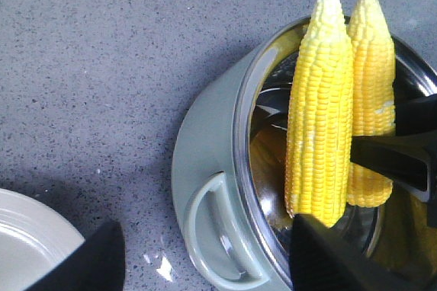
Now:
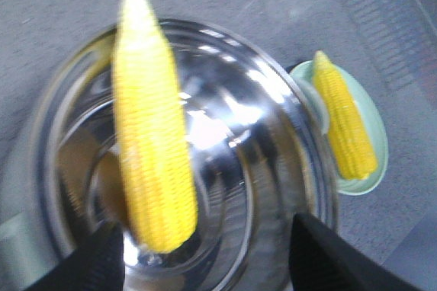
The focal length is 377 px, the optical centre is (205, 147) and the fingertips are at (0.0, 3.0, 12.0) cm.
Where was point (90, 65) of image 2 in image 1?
[282, 50]
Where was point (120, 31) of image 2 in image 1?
[312, 24]
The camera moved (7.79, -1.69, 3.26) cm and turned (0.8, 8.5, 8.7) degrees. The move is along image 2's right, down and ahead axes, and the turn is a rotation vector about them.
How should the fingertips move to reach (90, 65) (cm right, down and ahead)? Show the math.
Match in image 1: (282, 50)
Lens distortion: small
With the camera's turn undone = (282, 50) rotated by (-0.8, -8.5, -8.7) degrees = (210, 51)
Shift in x = 210 - 90 = 120 px
Pixels from centre = 210 - 205 = 5 px
Depth = (focal length · move right - pixels from centre · move ahead) / shift = (377 · 7.79 - 5 · 3.26) / 120 = (2936.83 - 16.3) / 120 = 2920.53 / 120 = 24.3 cm
Right of the camera = (x - centre x) · depth / focal length = (90 - 205) · 24.3 / 377 = -7.4 cm
Down from the camera = (y - centre y) · depth / focal length = (65 - 147) · 24.3 / 377 = -5.3 cm
From the fingertips = (right, down, depth) - fingertips = (-7.4, -5.3, 24.3) - (0.0, 3.0, 12.0) = (-7.4, -8.3, 12.3) cm
Between the fingers? no
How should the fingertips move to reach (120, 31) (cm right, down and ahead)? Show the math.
Match in image 1: (312, 24)
Lens distortion: small
With the camera's turn undone = (312, 24) rotated by (-0.8, -8.5, -8.7) degrees = (235, 23)
Shift in x = 235 - 120 = 115 px
Pixels from centre = 235 - 205 = 30 px
Depth = (focal length · move right - pixels from centre · move ahead) / shift = (377 · 7.79 - 30 · 3.26) / 115 = (2936.83 - 97.8) / 115 = 2839.03 / 115 = 24.7 cm
Right of the camera = (x - centre x) · depth / focal length = (120 - 205) · 24.7 / 377 = -5.6 cm
Down from the camera = (y - centre y) · depth / focal length = (31 - 147) · 24.7 / 377 = -7.6 cm
From the fingertips = (right, down, depth) - fingertips = (-5.6, -7.6, 24.7) - (0.0, 3.0, 12.0) = (-5.6, -10.6, 12.7) cm
Between the fingers? no
